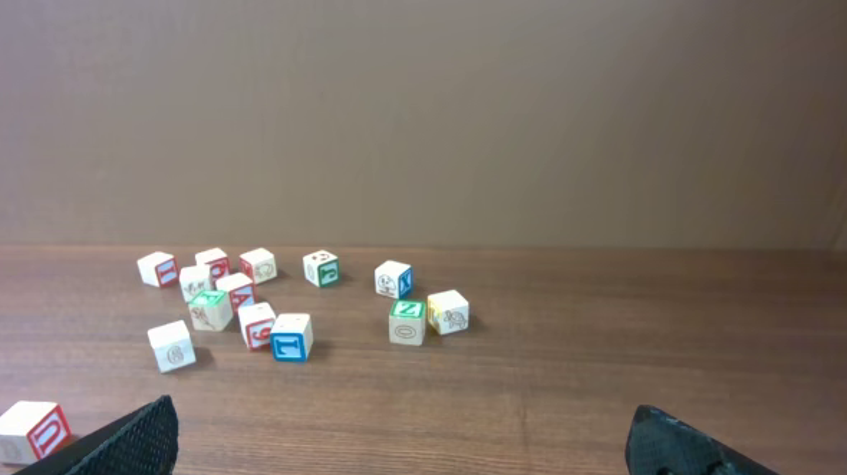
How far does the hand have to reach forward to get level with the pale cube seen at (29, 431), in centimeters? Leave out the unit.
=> 15.8
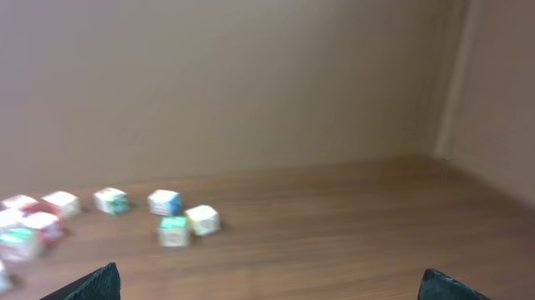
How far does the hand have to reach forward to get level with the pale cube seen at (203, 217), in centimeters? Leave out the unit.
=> 30.0
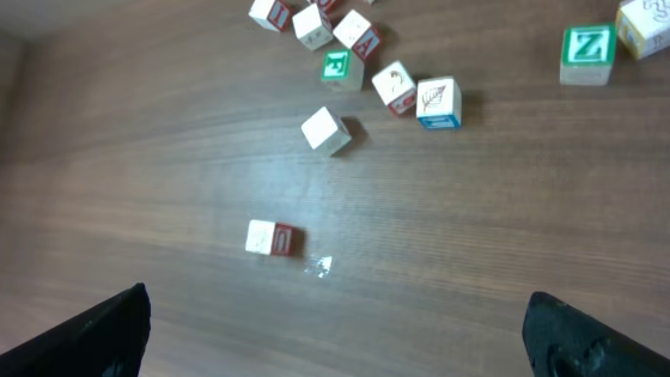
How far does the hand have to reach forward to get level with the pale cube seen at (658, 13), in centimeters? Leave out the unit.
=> 19.8
